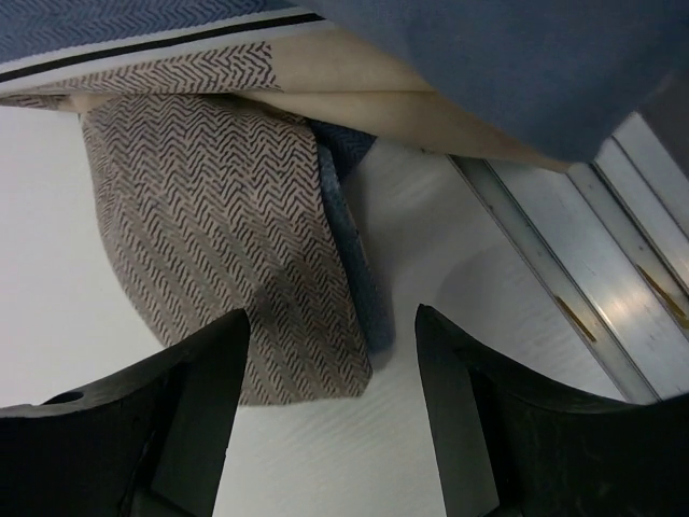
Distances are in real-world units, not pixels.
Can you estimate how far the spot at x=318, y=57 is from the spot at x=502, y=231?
91 millimetres.
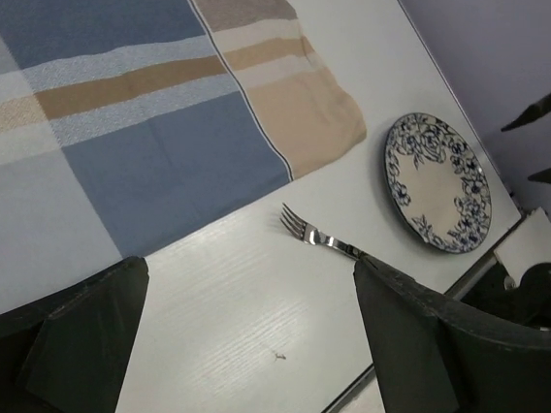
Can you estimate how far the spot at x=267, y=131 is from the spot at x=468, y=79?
462 millimetres.
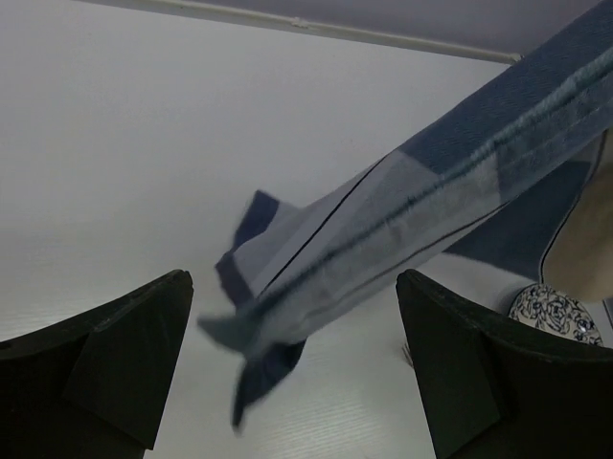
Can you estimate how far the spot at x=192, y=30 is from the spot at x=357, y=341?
481 millimetres.
